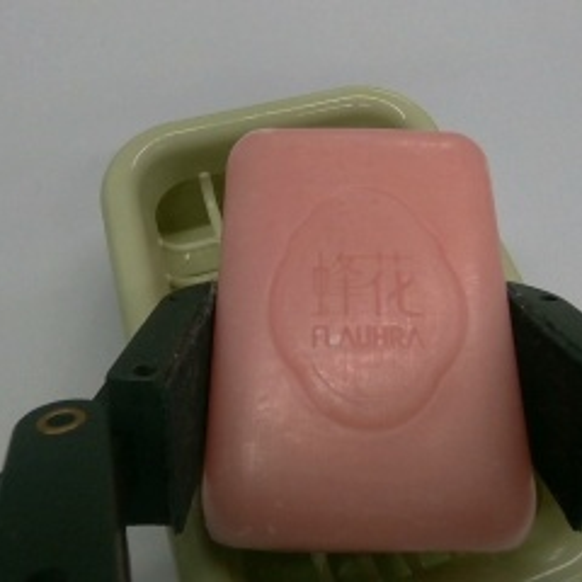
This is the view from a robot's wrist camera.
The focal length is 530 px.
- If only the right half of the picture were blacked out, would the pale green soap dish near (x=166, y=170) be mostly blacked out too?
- No
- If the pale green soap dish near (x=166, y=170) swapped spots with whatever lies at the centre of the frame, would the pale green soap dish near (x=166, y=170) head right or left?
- Right
